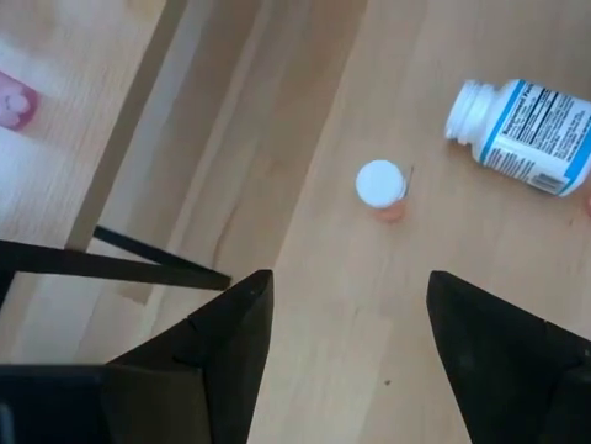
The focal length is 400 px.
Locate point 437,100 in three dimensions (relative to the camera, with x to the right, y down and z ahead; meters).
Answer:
(0.102, -0.087, 0.280)

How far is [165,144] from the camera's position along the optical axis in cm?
34.8

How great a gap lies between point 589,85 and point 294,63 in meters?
0.21

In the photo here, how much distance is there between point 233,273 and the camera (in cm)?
30.3

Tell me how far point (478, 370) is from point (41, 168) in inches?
7.62

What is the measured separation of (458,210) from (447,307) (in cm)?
18.8

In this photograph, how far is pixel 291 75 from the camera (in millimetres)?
323

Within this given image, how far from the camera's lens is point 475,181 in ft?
0.85

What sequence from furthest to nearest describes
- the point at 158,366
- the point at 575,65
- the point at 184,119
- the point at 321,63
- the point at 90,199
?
the point at 184,119 → the point at 321,63 → the point at 575,65 → the point at 90,199 → the point at 158,366

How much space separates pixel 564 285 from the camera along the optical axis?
9.11 inches

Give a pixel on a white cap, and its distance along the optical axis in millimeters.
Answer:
[381,189], 218 millimeters

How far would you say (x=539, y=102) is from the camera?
221 mm

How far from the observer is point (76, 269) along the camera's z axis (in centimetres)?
17.7

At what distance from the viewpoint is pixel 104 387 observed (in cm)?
4.1

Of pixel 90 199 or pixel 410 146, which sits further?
pixel 410 146

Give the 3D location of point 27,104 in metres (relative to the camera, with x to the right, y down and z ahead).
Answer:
(-0.128, -0.056, 0.194)

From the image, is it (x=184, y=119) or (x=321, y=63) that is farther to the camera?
(x=184, y=119)

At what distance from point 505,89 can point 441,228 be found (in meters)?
0.09
